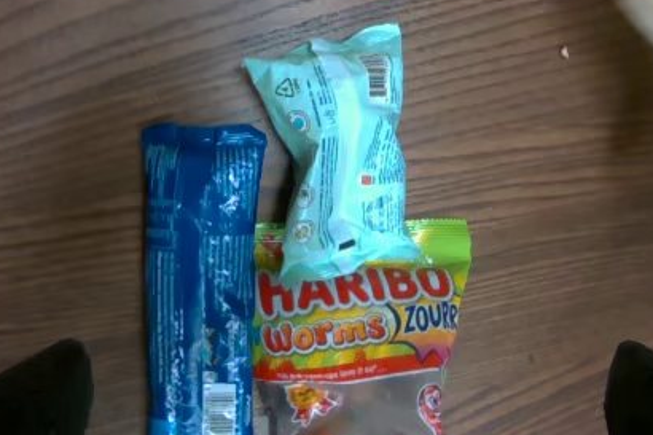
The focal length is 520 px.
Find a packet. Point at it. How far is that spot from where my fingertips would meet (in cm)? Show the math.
Where the fingertips would meet: at (336, 370), depth ≈ 9.5 cm
Packet: at (330, 88), depth ≈ 24.7 cm
Forward = object depth − fingertip depth = 24.7 − 9.5 = 15.2 cm
Right of the fingertips ≈ -0.4 cm
Down from the fingertips ≈ -8.1 cm
Distance = √(forward² + right² + down²) = √(15.2² + (-0.4)² + (-8.1)²) = 17.2 cm
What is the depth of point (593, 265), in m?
0.346
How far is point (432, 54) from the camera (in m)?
0.298
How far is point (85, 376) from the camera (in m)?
0.096
